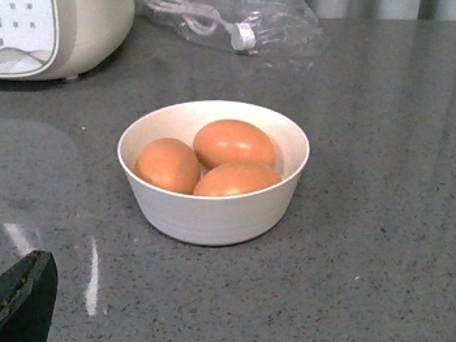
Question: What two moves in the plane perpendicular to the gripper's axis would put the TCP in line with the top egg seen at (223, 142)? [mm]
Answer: left by 4 mm / down by 98 mm

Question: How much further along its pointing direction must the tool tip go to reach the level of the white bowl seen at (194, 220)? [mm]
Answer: 154 mm

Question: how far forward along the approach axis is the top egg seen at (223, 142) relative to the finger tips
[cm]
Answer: 22.4 cm

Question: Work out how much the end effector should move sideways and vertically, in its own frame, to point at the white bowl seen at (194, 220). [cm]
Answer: left by 2.0 cm / down by 10.9 cm

